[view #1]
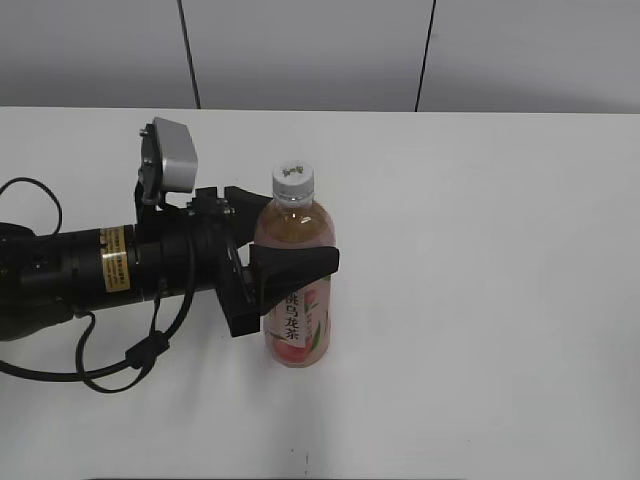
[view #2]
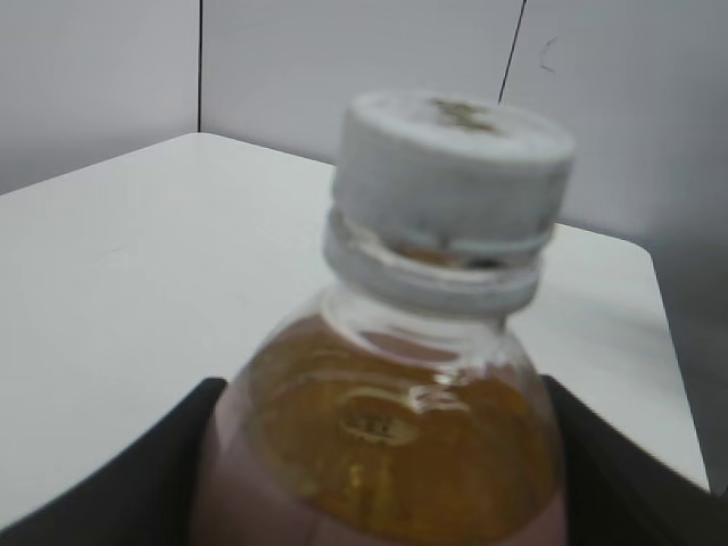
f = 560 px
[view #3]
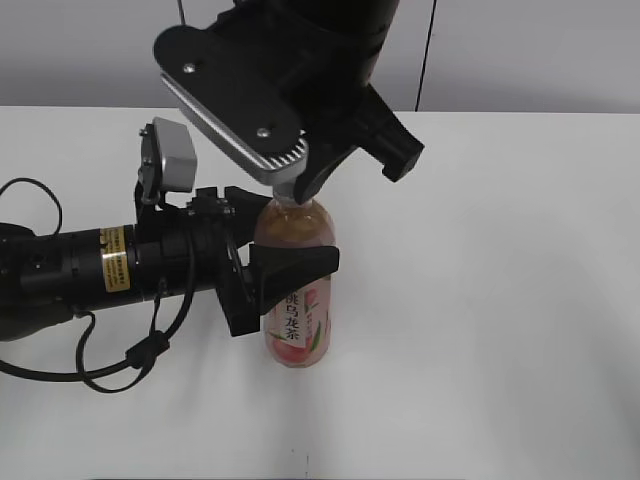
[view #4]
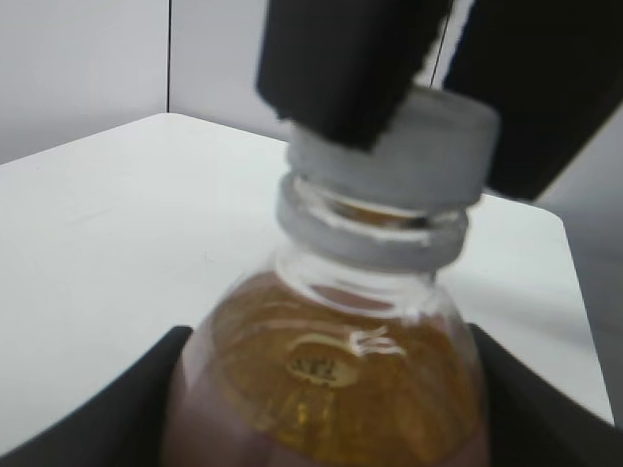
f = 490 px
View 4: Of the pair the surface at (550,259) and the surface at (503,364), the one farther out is the surface at (550,259).
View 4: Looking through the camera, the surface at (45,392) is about 27.0 centimetres away.
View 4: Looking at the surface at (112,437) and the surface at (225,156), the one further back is the surface at (225,156).
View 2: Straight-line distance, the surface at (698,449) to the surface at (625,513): 32.2 centimetres.
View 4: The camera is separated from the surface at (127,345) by 31.0 centimetres.
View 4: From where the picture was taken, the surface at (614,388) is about 65.6 centimetres away.
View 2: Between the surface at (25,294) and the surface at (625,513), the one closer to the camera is the surface at (625,513).
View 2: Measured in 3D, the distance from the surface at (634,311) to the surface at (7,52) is 60.7 centimetres.
